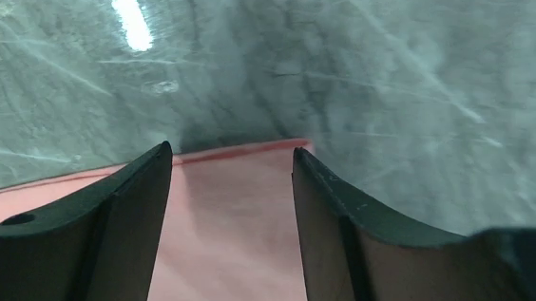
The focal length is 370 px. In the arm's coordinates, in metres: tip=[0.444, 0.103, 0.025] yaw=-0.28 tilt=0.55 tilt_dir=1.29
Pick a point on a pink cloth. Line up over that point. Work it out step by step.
Pink cloth: at (229, 279)
Going straight down, the gripper lands at: (232, 141)
Offset right in the image ≈ -0.002 m
Offset up in the image ≈ -0.077 m
Image right, in the arm's axes = (cos(yaw), sin(yaw)) = (cos(-0.28), sin(-0.28)) = (0.961, -0.276)
Image up, in the arm's axes = (-sin(yaw), cos(yaw)) = (0.276, 0.961)
Move = offset right * image right + offset up * image up = -0.002 * (0.961, -0.276) + (-0.077) * (0.276, 0.961) = (-0.023, -0.073) m
Goal = tip + move = (0.444, 0.103) + (-0.023, -0.073) = (0.421, 0.030) m
Length of the move = sqrt((-0.023)^2 + (-0.073)^2) = 0.077 m
Lined up before the move (within 0.02 m)? 0.077 >= 0.02, so no
